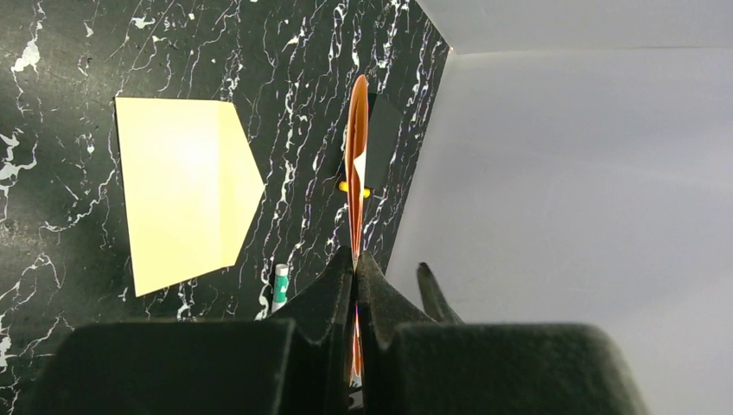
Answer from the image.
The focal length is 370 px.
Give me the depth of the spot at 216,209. ~0.48 m
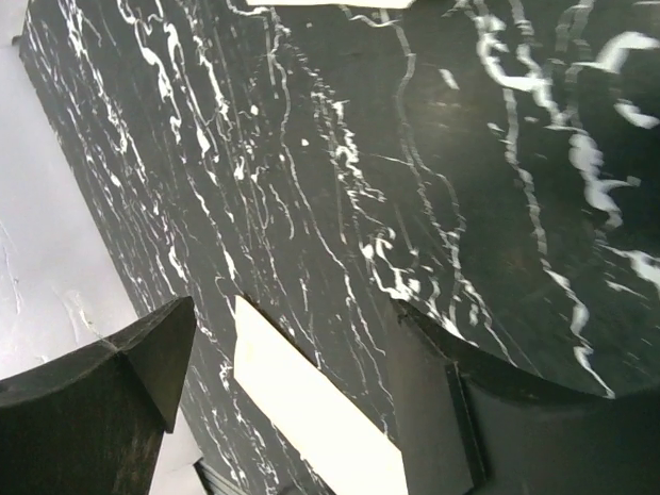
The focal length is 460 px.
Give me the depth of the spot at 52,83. ~0.58 m
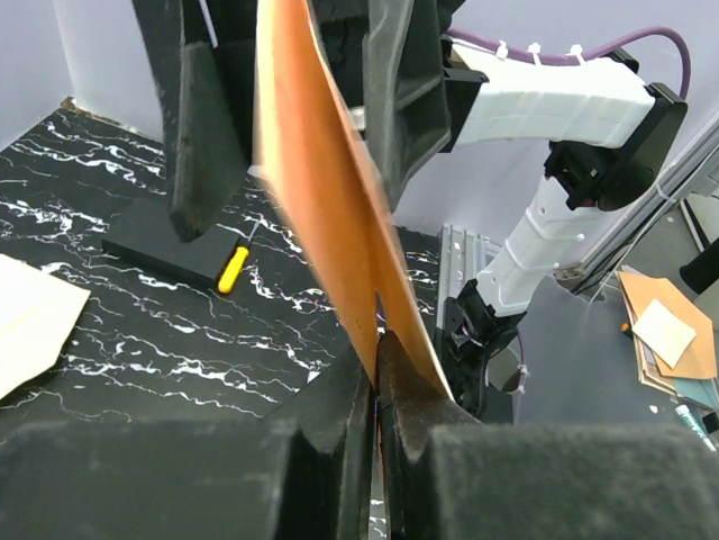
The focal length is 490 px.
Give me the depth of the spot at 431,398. ~0.09 m
